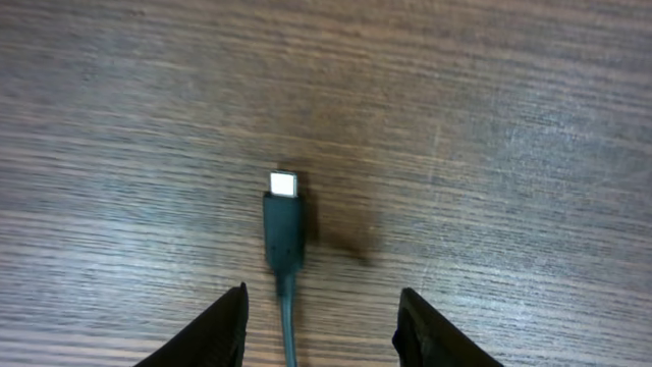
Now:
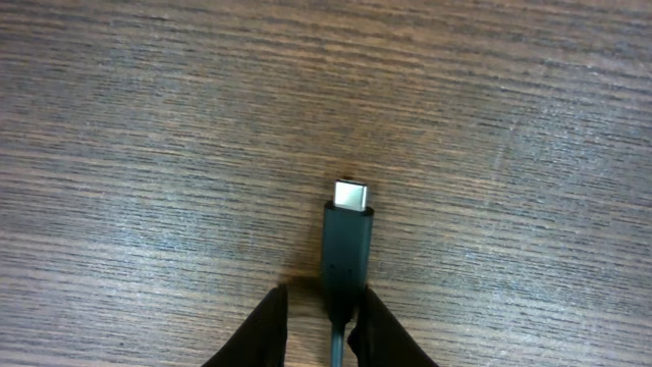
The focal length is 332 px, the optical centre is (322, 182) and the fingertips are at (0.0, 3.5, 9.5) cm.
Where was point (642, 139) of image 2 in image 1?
[552, 120]
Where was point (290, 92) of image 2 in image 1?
[256, 78]
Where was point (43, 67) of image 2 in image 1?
[32, 54]
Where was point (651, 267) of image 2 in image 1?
[567, 232]
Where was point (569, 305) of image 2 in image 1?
[505, 268]
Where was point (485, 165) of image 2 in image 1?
[426, 143]
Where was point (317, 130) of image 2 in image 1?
[280, 113]
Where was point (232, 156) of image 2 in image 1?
[206, 136]
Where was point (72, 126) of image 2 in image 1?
[59, 109]
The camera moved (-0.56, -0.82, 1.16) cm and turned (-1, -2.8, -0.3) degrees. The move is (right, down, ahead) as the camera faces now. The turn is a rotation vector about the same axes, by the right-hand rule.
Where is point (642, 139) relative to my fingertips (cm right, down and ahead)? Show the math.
In image 1: (552, 120)
Lens distortion: small
Corrected for the turn = (552, 120) rotated by (1, 2.8, 0.3) degrees = (578, 113)
Disparity in x = 578 - 642 = -64 px
Pixels from centre = 578 - 322 = 256 px
Depth = (focal length · move right - pixels from centre · move ahead) / disparity = (332 · (-0.56) - 256 · 1.16) / (-64) = (-185.92 - 296.96) / (-64) = -482.88 / (-64) = 7.5 cm
Right of the camera = (x - centre x) · depth / focal length = (642 - 322) · 7.5 / 332 = 7.2 cm
Down from the camera = (y - centre y) · depth / focal length = (139 - 182) · 7.5 / 332 = -1.0 cm
Offset = (right, down, depth) - fingertips = (7.2, -1.0, 7.5) - (0.0, 3.5, 9.5) = (7.2, -4.5, -2.0) cm
Would the fingertips close on that exact spot? no
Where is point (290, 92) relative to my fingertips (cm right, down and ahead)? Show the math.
In image 1: (256, 78)
Lens distortion: small
Corrected for the turn = (256, 78) rotated by (1, 2.8, 0.3) degrees = (273, 72)
Disparity in y = 72 - 92 = -20 px
Pixels from centre = 72 - 182 = -110 px
Depth = (focal length · move down - pixels from centre · move ahead) / disparity = (332 · (-0.82) - (-110) · 1.16) / (-20) = (-272.24 - (-127.6)) / (-20) = -144.64 / (-20) = 7.2 cm
Right of the camera = (x - centre x) · depth / focal length = (290 - 322) · 7.2 / 332 = -0.7 cm
Down from the camera = (y - centre y) · depth / focal length = (92 - 182) · 7.2 / 332 = -2.0 cm
Offset = (right, down, depth) - fingertips = (-0.7, -2.0, 7.2) - (0.0, 3.5, 9.5) = (-0.7, -5.5, -2.3) cm
Would the fingertips close on that exact spot? no
